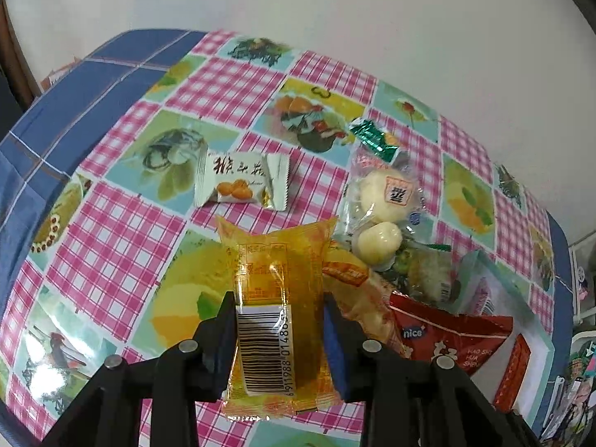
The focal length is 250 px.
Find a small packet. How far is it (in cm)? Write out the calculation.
Pixel: (226, 177)
Edge pixels: (195, 178), (287, 182)
Apparent size = √((287 - 195)² + (182 - 178)²) = 92 px
Physical size ≈ 8.8 cm
Depth = focal length × physical size / apparent size = 250 × 8.8 / 92 = 23.9 cm
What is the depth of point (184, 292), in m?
0.20
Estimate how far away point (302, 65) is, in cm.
31.5
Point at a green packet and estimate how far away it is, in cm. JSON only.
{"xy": [377, 140], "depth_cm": 22.4}
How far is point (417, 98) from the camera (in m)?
0.33
